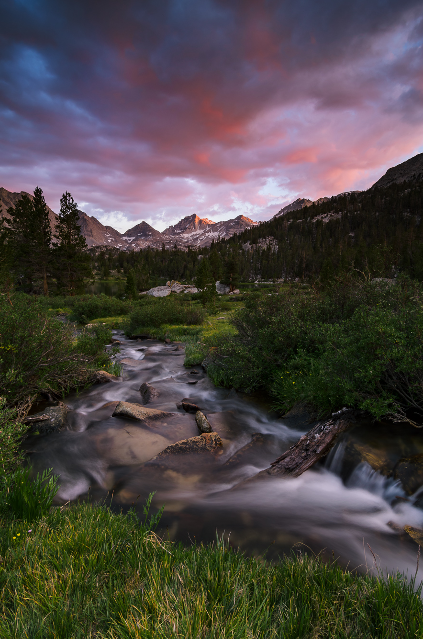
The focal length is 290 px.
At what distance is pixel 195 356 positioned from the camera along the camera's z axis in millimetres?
14376

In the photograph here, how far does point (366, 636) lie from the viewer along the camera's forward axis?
76.5 inches

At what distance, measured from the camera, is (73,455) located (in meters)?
6.73

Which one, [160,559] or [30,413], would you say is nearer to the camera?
[160,559]

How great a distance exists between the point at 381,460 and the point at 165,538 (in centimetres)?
410

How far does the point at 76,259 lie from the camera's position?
49.6 m

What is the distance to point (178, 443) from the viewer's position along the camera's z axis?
683cm

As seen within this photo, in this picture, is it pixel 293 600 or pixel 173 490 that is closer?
pixel 293 600

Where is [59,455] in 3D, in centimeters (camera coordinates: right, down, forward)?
(-342, 309, 664)

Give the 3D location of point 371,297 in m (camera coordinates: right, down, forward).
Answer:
(5.47, -0.74, 10.02)

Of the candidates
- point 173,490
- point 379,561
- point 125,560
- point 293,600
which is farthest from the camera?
point 173,490

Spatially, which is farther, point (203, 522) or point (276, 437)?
point (276, 437)

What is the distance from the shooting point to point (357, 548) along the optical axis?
3939mm

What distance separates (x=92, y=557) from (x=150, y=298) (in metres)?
35.4

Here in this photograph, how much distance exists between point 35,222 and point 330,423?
53993 mm

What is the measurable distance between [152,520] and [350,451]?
4221mm

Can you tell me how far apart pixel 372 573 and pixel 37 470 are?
6.09 metres

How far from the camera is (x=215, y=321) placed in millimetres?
26859

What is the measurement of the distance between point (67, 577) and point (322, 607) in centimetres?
196

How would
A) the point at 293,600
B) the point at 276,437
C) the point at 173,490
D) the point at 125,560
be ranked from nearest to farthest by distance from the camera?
the point at 293,600, the point at 125,560, the point at 173,490, the point at 276,437

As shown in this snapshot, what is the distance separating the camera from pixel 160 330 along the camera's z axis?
22601 millimetres

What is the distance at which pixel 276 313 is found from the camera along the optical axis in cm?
1116

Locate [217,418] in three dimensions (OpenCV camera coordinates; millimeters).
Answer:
(197, 2967, 8725)
